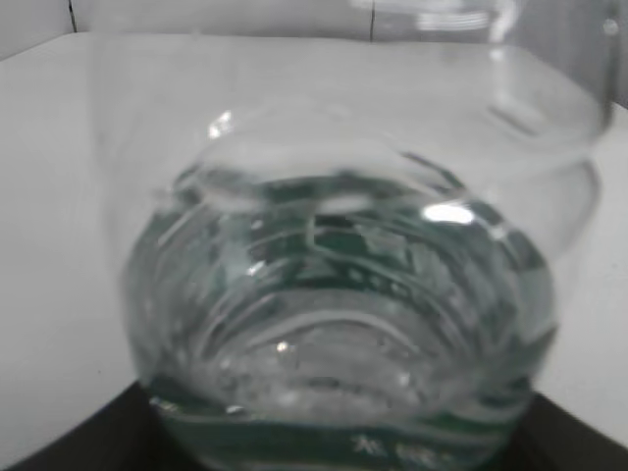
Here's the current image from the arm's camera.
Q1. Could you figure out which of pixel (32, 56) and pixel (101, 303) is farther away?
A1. pixel (32, 56)

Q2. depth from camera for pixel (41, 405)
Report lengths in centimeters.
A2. 15.5

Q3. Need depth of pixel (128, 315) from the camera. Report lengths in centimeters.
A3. 19.0

